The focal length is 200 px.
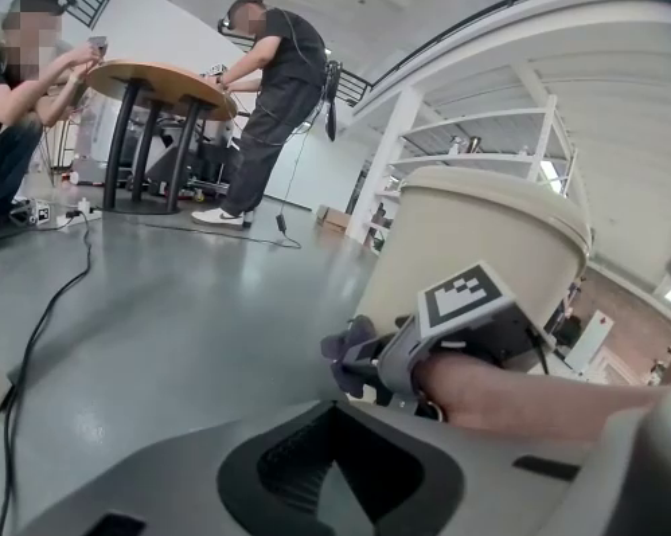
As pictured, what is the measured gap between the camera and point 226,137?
2131 mm

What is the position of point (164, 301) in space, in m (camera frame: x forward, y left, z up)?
(0.379, 0.394, -0.065)

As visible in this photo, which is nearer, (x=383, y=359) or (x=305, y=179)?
(x=383, y=359)

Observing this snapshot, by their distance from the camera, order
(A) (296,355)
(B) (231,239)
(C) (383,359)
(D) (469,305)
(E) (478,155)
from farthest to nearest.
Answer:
(E) (478,155) → (B) (231,239) → (A) (296,355) → (C) (383,359) → (D) (469,305)

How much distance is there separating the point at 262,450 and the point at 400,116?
3268mm

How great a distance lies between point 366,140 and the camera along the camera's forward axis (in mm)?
4917

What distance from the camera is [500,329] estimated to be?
0.344 ft

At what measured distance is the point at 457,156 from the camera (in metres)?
1.477

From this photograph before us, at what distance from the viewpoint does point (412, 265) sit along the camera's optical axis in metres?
0.264

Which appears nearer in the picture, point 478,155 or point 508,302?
point 508,302

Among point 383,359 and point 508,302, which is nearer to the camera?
point 508,302

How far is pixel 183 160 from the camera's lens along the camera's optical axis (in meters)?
1.037

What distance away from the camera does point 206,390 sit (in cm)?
24.0

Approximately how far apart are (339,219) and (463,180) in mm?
2785

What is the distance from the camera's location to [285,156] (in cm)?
502.2

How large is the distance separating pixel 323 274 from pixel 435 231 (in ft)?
2.474

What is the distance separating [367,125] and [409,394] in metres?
5.093

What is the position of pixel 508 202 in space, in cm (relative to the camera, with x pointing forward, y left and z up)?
(16.8, -17.2, 7.2)

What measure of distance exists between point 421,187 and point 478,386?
252 mm

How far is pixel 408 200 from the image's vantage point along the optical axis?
289 millimetres

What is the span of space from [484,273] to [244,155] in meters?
1.255

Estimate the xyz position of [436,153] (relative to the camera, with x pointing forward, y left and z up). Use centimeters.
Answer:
(239.7, -130.3, 152.6)

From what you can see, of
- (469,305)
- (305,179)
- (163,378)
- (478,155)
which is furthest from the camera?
(305,179)
